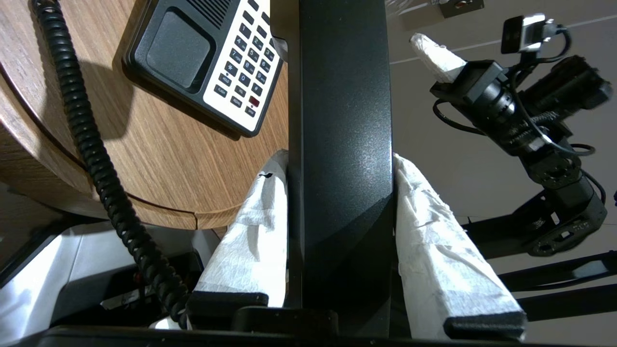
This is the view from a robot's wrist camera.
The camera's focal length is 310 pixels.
pixel (84,21) z distance from camera ... 256 mm.
camera-to-pixel (171,238) distance ... 765 mm.
depth at pixel (348,253) ... 91 mm.
pixel (352,323) vs pixel (189,31) nearer ... Pixel (352,323).
pixel (420,124) depth estimate ... 1022 mm.
